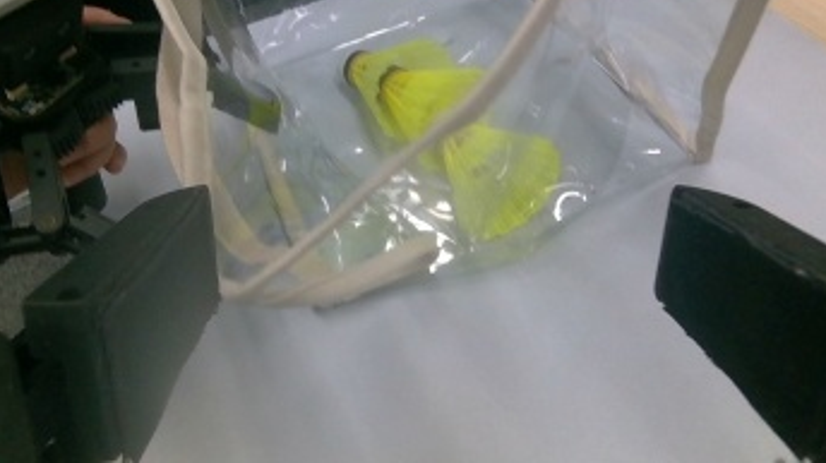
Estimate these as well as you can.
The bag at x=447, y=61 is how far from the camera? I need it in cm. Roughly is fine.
about 33 centimetres
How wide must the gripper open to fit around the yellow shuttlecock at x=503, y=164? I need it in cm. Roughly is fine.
about 6 centimetres
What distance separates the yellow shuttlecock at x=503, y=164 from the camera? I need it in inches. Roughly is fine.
about 12 inches
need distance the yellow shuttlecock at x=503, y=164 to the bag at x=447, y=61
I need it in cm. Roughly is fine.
about 8 centimetres
